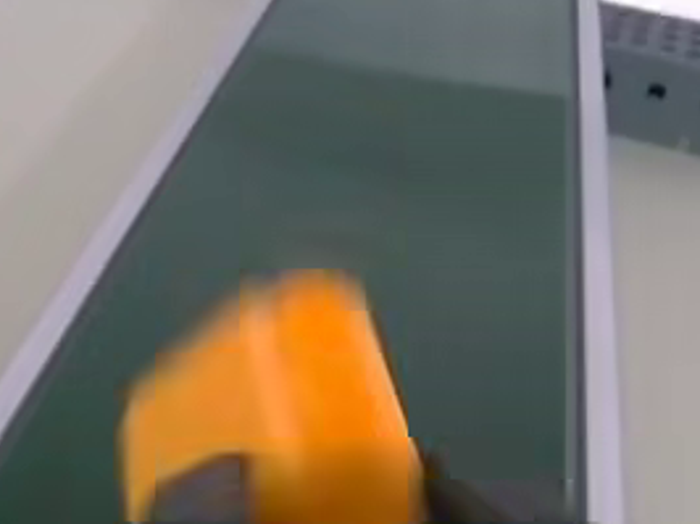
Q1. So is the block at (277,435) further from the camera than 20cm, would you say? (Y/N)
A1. N

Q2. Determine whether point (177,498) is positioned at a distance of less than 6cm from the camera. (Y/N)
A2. N

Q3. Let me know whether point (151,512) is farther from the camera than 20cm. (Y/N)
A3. N

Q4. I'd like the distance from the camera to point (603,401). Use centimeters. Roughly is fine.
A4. 17cm

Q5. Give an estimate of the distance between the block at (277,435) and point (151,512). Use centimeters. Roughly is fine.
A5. 2cm

